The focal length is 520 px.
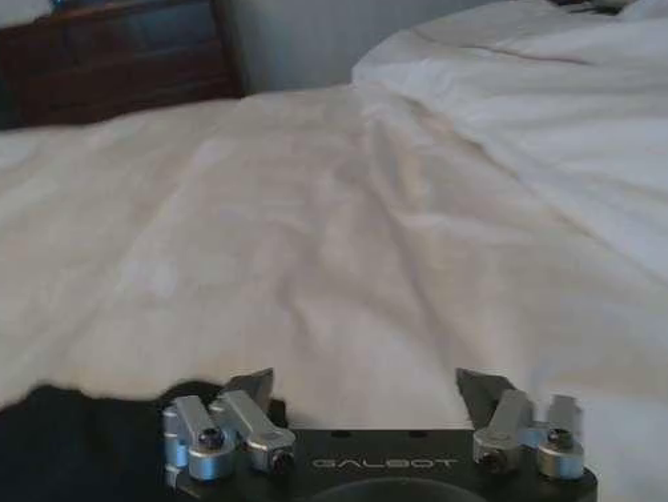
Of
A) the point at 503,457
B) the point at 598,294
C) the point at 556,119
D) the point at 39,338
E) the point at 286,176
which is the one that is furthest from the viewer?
the point at 286,176

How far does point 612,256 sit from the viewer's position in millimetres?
393

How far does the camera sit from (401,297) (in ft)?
1.284

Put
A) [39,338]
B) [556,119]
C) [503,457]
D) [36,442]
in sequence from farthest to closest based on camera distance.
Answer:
[556,119]
[39,338]
[36,442]
[503,457]

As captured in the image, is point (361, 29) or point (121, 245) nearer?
point (121, 245)

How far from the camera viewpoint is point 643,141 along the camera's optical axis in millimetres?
388

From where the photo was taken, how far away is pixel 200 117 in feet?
3.565

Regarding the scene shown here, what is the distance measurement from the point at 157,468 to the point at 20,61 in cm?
281.5

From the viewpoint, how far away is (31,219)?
67.8cm

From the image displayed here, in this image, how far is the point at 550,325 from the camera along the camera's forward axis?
1.085 ft

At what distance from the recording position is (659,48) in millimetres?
551

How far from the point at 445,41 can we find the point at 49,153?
0.783 metres

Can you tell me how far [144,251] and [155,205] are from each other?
13.4 cm

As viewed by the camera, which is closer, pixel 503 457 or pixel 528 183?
pixel 503 457

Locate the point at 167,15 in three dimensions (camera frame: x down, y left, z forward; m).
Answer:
(-1.108, 0.785, 2.471)

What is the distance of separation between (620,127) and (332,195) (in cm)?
27.9

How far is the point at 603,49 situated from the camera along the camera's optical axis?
0.608 metres

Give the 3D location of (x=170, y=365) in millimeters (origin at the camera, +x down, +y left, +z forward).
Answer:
(80, 113, 361)

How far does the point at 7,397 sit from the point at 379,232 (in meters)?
0.321

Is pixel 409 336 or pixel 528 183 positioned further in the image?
pixel 528 183

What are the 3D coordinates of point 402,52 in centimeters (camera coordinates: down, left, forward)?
(-38.7, -13.3, 102.0)

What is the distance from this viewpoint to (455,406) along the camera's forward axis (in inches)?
11.45

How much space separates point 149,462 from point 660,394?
0.280 metres
